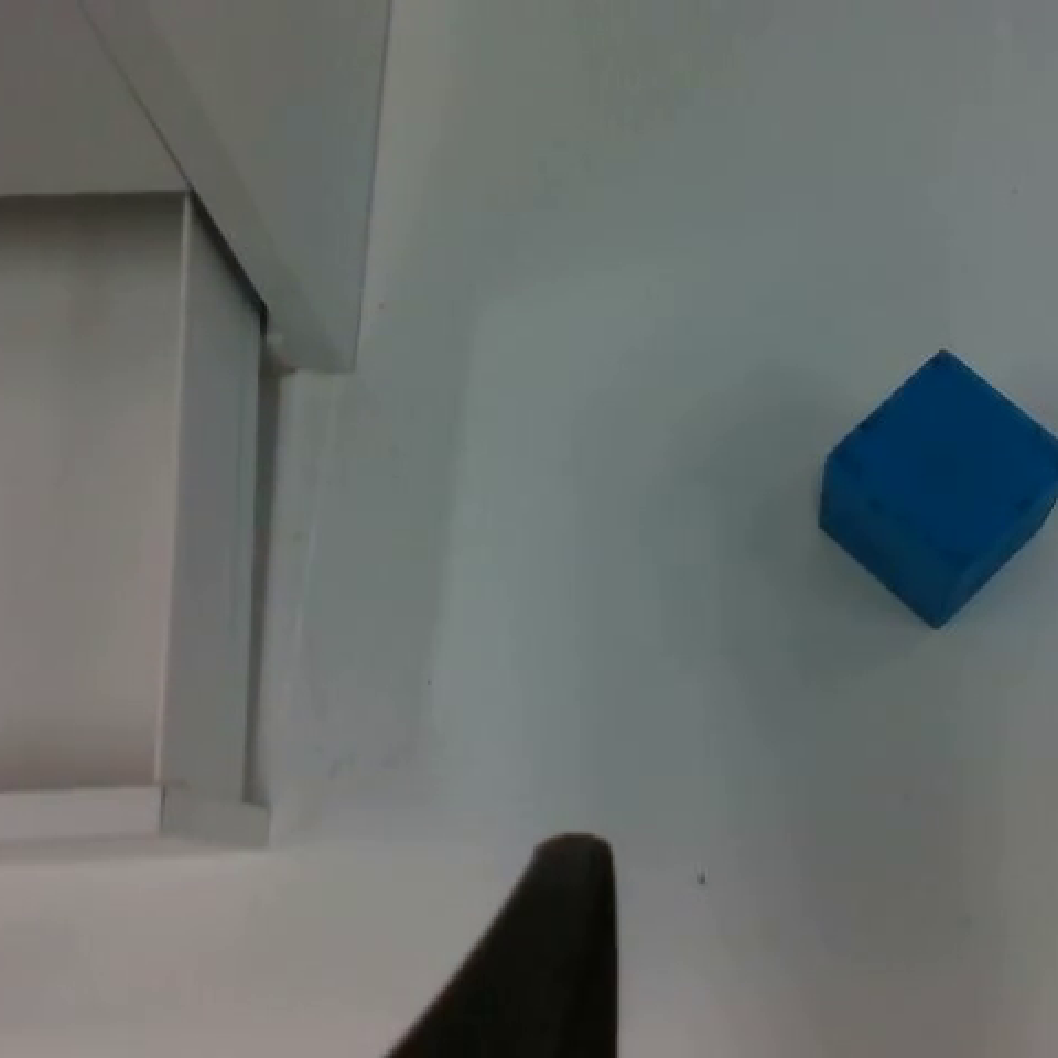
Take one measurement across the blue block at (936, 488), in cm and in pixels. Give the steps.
Actual size ~ 6.3 cm
Endpoints: (864, 565), (1014, 406)
Size in the image = sqrt((1014 - 864)**2 + (565 - 406)**2) = 219 px
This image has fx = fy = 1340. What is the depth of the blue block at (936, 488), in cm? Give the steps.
Depth = focal length * actual size / size in the image = 1340 * 6.3 / 219 = 38.5 cm
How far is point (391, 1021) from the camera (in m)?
0.36
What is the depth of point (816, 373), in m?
0.43
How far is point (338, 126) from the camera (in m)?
0.42
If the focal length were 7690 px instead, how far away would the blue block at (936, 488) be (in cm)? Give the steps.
Depth = focal length * actual size / size in the image = 7690 * 6.3 / 219 = 221.2 cm
